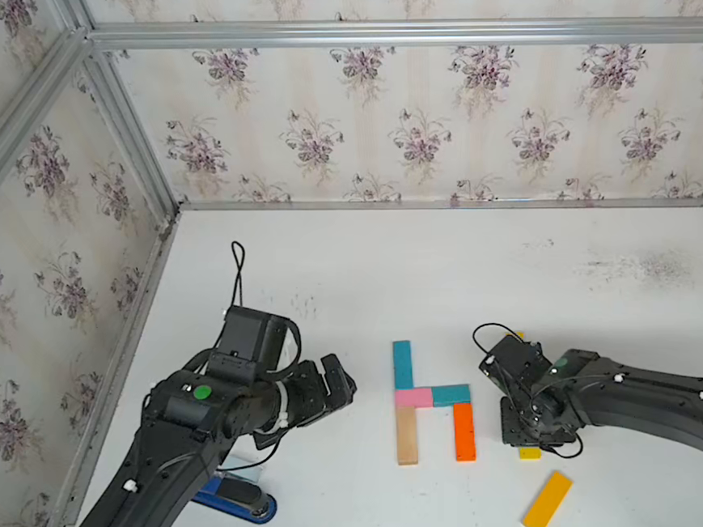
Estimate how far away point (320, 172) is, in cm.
120.6
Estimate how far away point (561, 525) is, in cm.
83.4
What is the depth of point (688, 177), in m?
1.244
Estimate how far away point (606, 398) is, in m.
0.604
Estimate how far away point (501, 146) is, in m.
1.175
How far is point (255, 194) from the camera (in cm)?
124.3
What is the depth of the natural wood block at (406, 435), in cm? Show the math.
Physical span ≈ 9.1 cm
Endpoints: (406, 405), (406, 465)
Span in pixels = 465 - 405 = 60 px
Focal length ≈ 590 px
Depth = focal length × physical span / span in pixels = 590 × 9.1 / 60 = 89.5 cm
